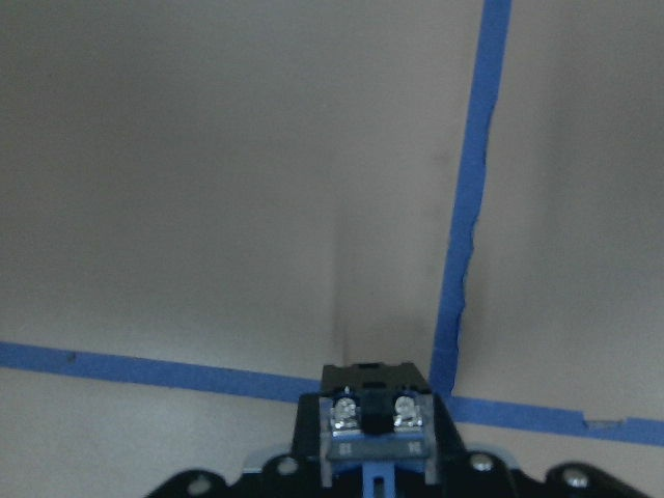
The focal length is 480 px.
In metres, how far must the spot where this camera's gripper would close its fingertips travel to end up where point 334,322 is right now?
0.039

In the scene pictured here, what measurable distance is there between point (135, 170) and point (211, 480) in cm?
11.8

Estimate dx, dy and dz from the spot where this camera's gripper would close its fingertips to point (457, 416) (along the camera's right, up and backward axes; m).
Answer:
(0.034, -0.005, -0.021)

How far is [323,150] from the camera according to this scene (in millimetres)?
176

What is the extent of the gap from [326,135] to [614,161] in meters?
0.104

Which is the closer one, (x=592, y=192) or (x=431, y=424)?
(x=431, y=424)

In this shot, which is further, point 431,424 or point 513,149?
point 513,149

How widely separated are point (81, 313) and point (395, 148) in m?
0.133

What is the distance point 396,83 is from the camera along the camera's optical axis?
0.568 ft

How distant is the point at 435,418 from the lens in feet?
0.452

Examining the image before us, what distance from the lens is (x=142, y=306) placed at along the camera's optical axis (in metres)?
0.182

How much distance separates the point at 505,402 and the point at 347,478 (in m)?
0.080

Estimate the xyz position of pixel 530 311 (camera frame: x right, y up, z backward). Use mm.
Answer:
(73, -23, -178)

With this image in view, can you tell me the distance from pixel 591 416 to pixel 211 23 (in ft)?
0.662

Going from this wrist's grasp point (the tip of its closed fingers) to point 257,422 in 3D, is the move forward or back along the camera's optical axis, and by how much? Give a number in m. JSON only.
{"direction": "forward", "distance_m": 0.023}

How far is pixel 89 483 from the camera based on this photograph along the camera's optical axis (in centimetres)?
18.7

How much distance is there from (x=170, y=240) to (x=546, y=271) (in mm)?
139

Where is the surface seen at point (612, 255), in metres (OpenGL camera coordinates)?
(0.102, -0.002, -0.175)

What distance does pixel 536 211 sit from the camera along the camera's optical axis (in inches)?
6.89

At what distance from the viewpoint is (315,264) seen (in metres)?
0.179

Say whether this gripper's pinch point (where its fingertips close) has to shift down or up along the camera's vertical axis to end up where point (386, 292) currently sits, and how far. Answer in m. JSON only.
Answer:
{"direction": "up", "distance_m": 0.042}

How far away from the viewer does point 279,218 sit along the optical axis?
0.178 m

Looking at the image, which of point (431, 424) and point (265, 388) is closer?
point (431, 424)

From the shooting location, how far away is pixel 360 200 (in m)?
0.177

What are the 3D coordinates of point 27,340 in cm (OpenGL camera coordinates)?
(-11.7, -3.5, -18.4)
